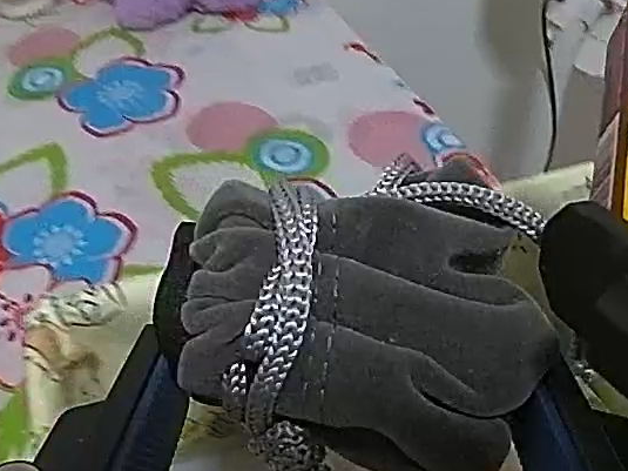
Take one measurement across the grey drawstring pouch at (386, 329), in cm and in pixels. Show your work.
Physical size ≈ 5.5 cm
Endpoints: (176, 307), (557, 347)
Apparent size = sqrt((557 - 176)^2 + (347 - 307)^2) = 383 px
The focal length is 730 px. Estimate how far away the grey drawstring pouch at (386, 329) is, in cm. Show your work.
Depth = focal length * physical size / apparent size = 730 * 5.5 / 383 = 10.5 cm
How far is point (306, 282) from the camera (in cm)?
9.9
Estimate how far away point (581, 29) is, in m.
0.718
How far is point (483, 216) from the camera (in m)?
0.113
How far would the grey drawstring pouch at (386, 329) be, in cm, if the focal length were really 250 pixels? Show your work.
Depth = focal length * physical size / apparent size = 250 * 5.5 / 383 = 3.6 cm
